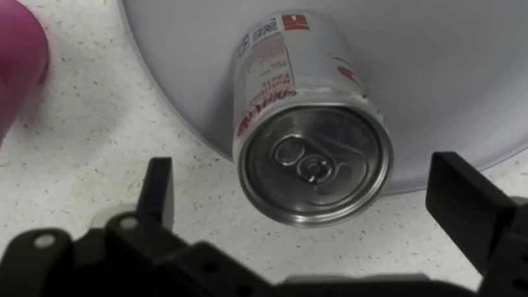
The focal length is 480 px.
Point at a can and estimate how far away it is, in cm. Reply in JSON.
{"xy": [313, 145], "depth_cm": 16.2}
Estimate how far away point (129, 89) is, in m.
0.274
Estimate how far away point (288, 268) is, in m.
0.329
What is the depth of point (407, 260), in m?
0.323
